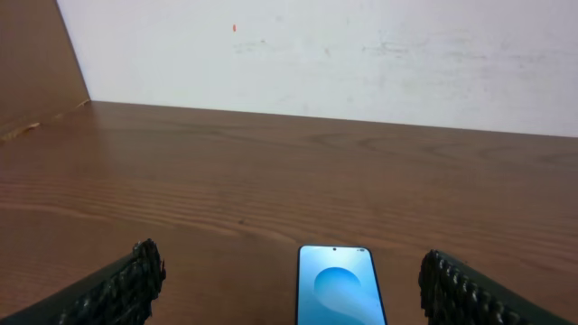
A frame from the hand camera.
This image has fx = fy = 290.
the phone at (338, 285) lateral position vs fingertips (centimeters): right by 4
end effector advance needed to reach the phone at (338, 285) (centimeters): 12
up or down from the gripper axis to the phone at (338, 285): down
